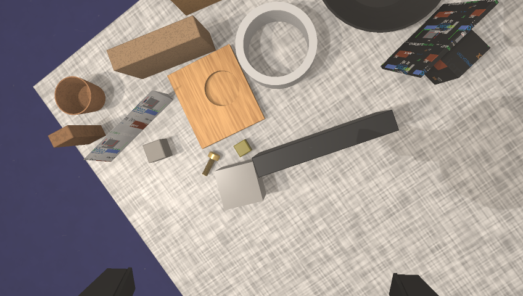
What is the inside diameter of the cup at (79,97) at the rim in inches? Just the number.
1.8
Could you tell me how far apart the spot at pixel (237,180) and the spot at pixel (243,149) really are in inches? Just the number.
1.9
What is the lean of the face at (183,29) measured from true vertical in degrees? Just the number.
90
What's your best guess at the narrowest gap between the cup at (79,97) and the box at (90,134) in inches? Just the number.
0.6
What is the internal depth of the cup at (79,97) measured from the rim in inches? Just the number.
1.6
